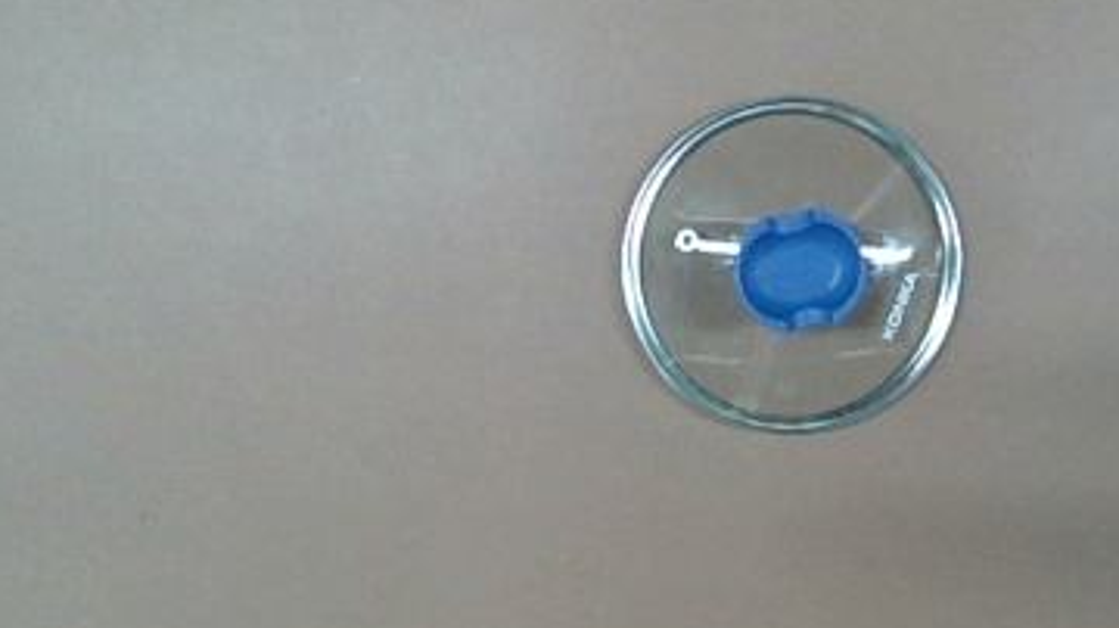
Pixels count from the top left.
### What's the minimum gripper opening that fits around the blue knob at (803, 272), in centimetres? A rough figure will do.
6 centimetres.

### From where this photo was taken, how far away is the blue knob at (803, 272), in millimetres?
557 millimetres.

